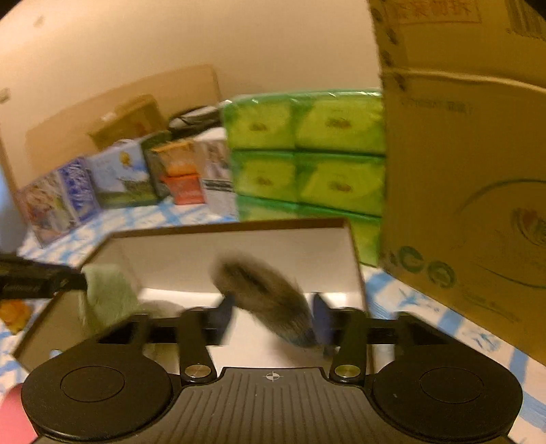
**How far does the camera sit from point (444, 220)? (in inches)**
8.5 in

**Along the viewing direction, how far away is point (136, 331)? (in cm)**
7.4 cm

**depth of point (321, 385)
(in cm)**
5.2 cm

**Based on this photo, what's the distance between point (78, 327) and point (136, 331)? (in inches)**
10.5 in

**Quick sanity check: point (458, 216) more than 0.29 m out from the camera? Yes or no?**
no

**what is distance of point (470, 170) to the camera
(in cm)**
16.9 cm

